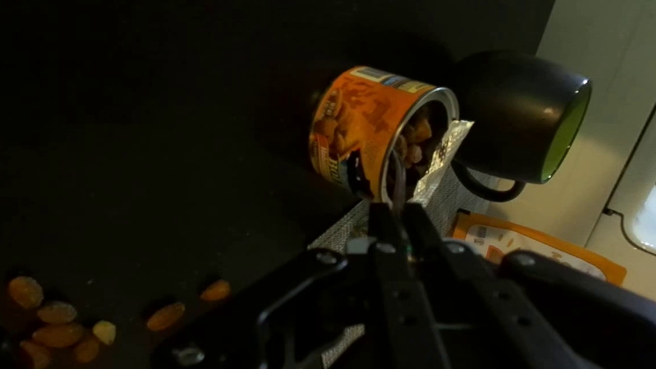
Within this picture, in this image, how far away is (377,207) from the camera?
0.16m

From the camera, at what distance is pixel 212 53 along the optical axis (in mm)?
199

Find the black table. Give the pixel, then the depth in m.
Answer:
[149, 149], 0.194 m

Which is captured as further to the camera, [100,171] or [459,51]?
[459,51]

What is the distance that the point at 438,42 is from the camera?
1.149 ft

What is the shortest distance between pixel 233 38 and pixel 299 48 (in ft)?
0.15

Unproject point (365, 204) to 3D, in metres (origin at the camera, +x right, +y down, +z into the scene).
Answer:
(0.032, 0.018, 0.365)

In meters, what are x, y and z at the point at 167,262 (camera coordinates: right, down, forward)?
(-0.088, 0.043, 0.229)

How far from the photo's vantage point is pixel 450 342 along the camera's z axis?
0.302 feet

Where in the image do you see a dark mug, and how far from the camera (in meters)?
(512, 114), 0.323 meters

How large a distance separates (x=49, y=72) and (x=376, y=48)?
201mm

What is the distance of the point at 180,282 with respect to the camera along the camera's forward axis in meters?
0.24

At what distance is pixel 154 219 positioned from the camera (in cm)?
21.2

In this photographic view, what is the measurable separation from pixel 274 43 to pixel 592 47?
559 millimetres

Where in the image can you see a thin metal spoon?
[399,177]

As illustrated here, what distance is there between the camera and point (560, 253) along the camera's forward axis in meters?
0.49

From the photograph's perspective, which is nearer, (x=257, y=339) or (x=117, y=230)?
(x=257, y=339)

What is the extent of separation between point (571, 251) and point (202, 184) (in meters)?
0.44

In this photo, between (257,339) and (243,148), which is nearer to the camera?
(257,339)

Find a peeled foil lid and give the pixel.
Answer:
(442, 161)

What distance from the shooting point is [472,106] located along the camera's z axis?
1.125 feet

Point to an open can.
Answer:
(360,126)
